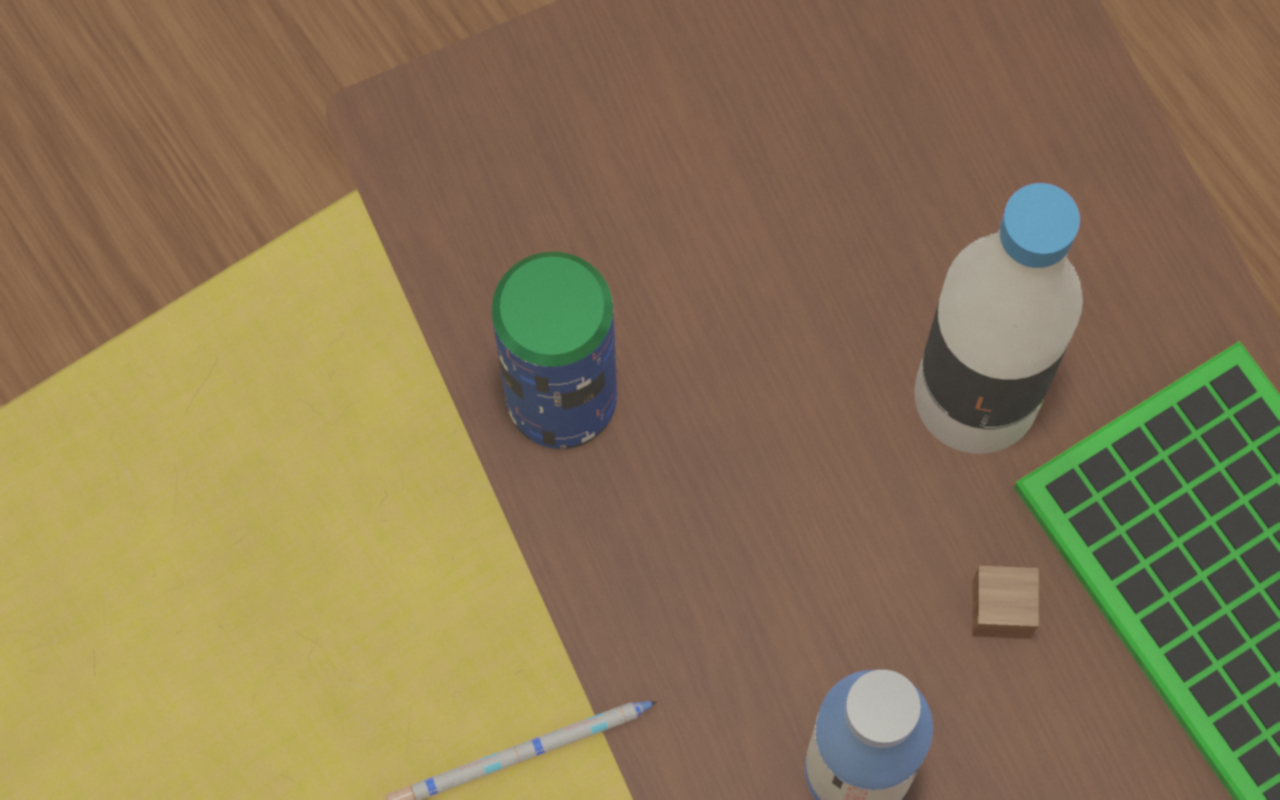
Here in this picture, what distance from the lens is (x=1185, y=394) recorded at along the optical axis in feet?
4.261

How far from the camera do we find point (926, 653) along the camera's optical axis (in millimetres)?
1276

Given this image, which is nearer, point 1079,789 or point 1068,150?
point 1079,789

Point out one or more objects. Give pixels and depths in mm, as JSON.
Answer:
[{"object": "pen", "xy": [521, 752], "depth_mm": 1255}, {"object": "cube", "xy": [1005, 602], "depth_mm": 1255}]

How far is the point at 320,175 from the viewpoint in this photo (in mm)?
2001

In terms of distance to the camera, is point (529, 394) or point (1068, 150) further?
point (1068, 150)

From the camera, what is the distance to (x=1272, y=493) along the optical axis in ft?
4.202

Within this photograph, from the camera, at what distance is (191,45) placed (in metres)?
2.033

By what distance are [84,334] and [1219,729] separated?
3.268 feet

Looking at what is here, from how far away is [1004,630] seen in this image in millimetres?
1263

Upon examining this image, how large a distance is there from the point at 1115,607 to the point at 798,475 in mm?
160

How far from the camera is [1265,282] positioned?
77.65 inches

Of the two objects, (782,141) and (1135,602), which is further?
(782,141)

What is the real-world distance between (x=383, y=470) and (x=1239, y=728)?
1.364ft

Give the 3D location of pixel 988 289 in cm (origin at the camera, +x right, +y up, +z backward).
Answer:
(14.6, 4.6, -114.7)

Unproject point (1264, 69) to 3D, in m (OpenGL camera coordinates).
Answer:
(0.461, 0.244, -2.022)

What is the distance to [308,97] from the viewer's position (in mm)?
2020

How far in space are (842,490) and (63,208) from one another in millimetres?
884
